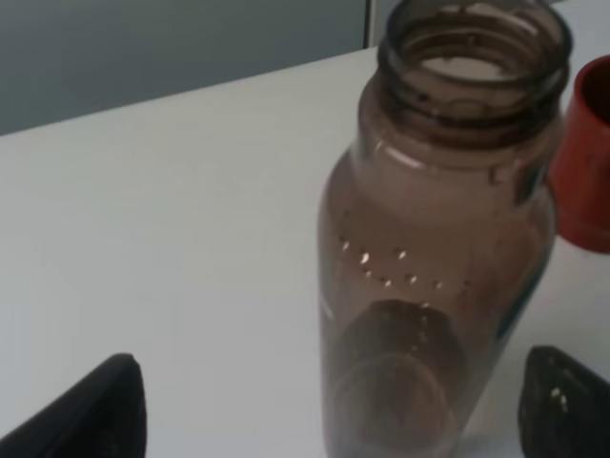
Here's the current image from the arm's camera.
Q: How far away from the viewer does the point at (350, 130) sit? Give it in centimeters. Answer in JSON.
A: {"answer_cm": 42.1}
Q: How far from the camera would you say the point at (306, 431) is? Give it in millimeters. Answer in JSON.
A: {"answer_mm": 278}
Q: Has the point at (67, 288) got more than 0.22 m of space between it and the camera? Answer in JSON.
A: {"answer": true}
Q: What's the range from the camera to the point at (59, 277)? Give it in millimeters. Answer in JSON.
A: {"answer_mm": 341}
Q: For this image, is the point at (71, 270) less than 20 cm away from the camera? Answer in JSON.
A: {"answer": false}
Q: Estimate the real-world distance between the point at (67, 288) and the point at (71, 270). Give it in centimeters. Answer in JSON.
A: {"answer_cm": 1.3}
